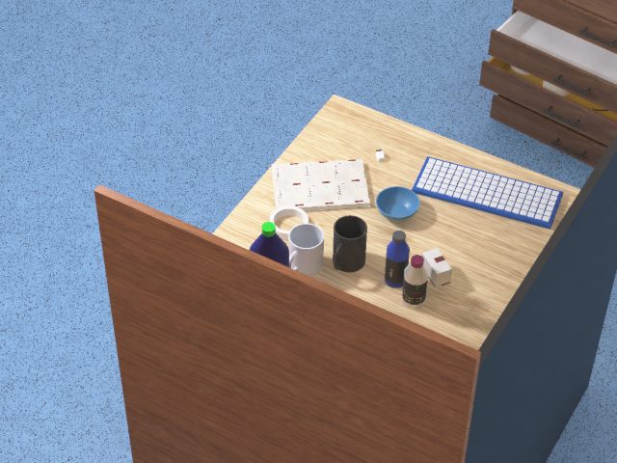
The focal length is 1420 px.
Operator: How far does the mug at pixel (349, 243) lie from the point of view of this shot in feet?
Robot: Around 10.9 feet
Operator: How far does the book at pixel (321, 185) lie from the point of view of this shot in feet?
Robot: Around 11.7 feet
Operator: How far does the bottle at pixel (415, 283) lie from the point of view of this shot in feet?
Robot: Around 10.6 feet
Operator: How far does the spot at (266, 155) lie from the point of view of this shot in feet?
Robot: Around 15.5 feet
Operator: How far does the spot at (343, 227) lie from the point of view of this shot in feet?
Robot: Around 11.1 feet
